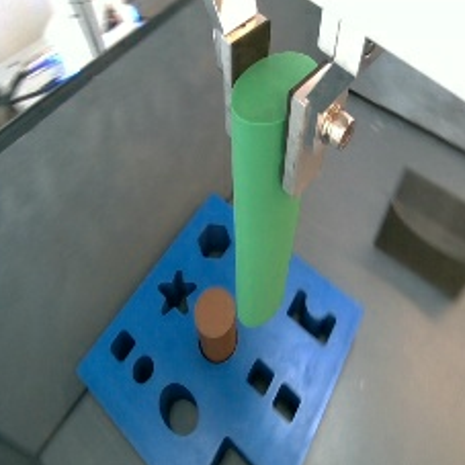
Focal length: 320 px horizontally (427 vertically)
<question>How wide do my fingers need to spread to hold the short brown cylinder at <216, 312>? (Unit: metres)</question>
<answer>I'd put it at 0.035 metres.</answer>
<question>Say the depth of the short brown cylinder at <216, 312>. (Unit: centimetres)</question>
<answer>Estimated at 31.5 centimetres.</answer>
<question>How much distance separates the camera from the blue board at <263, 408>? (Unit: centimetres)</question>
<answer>Close to 32.1 centimetres.</answer>
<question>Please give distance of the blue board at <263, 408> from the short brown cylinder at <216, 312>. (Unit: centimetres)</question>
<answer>I'd say 8.8 centimetres.</answer>
